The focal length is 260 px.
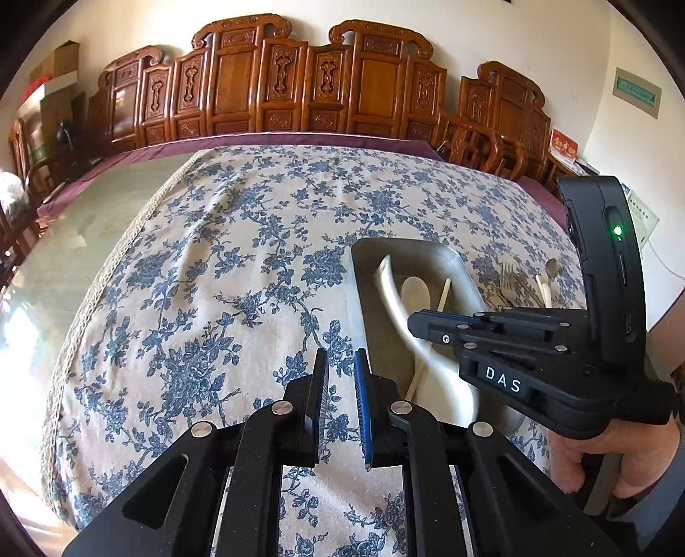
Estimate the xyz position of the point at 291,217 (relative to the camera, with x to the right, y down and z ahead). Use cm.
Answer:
(-7.3, -10.7, 36.7)

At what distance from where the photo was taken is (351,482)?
0.520ft

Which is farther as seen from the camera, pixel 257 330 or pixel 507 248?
pixel 507 248

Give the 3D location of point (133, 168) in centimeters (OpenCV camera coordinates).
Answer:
(-57.9, -34.1, 49.9)

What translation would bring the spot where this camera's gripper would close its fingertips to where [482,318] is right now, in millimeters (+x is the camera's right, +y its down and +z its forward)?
(96, -16, 30)

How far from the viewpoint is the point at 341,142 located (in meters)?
1.003

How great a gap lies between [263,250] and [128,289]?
186 millimetres

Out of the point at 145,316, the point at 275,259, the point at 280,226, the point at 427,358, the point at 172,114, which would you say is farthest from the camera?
the point at 172,114

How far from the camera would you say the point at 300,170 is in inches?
19.22

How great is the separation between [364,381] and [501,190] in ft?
2.407

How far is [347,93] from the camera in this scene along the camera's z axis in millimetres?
1001

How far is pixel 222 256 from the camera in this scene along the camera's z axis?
0.300 metres

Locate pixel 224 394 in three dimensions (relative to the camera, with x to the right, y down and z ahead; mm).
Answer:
(-98, 86, 192)

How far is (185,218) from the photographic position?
348 mm

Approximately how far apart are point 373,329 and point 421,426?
0.185 m

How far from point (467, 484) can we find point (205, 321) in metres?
0.251

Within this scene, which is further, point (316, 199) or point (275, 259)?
point (316, 199)

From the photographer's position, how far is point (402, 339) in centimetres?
24.9

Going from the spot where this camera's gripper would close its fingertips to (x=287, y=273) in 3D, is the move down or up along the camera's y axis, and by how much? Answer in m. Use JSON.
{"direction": "up", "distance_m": 0.055}

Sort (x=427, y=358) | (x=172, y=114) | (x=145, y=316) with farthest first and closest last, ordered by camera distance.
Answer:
(x=172, y=114) > (x=145, y=316) > (x=427, y=358)

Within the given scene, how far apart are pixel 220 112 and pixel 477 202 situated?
123.2 cm

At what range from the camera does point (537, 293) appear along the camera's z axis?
329mm

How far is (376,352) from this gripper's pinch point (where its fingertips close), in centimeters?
11.3

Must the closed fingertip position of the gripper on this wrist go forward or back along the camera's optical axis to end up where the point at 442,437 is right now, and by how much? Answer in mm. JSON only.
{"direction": "back", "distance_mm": 67}

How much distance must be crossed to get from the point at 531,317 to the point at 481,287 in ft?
0.630

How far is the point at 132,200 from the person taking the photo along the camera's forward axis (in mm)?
384
